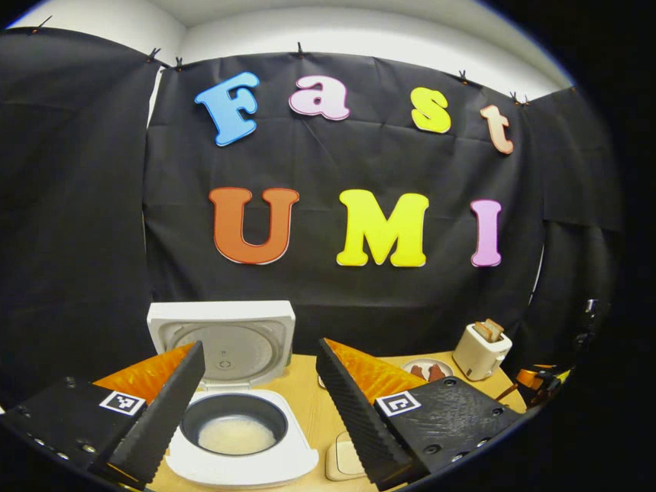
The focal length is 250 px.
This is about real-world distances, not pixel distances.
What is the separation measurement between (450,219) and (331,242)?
47.4 cm

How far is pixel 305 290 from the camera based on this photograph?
0.84 meters

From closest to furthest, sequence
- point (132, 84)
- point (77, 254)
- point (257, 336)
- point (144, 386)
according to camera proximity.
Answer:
point (144, 386), point (257, 336), point (77, 254), point (132, 84)

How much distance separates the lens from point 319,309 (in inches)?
33.30

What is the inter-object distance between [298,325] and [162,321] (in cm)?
63.1

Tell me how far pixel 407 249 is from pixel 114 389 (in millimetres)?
877

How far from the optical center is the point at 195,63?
0.64 m

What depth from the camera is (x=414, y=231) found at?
842 mm

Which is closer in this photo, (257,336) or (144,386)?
(144,386)

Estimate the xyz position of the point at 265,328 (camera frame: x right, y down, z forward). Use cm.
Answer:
(-8.9, 14.3, 34.2)

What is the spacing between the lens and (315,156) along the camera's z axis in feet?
2.60

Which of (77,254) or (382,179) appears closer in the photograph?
(77,254)

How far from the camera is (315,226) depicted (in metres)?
0.82

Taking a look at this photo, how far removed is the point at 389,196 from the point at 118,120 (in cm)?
102.3

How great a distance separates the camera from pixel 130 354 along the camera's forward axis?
60.4 cm

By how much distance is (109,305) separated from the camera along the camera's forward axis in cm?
54.6

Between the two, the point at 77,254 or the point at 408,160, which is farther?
the point at 408,160

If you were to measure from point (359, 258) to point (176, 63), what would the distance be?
124.5 centimetres

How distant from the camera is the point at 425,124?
786mm

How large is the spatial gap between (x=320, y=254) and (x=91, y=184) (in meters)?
0.82

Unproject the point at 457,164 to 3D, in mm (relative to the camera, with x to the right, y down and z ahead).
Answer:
(525, -339, 808)

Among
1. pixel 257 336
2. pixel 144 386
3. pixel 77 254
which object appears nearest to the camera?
pixel 144 386

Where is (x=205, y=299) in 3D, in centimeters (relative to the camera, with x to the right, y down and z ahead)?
(-44.2, 23.4, 79.4)
